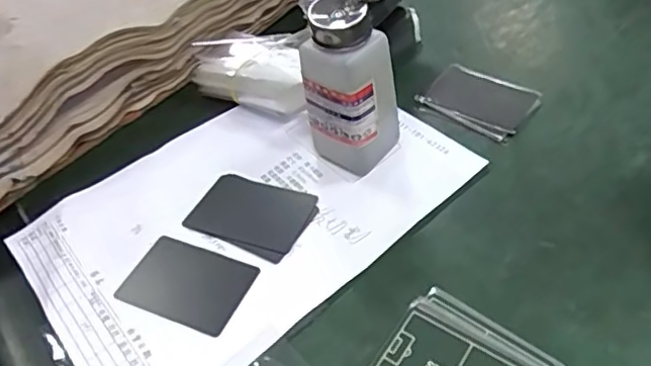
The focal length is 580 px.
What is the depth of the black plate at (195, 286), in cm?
38.8
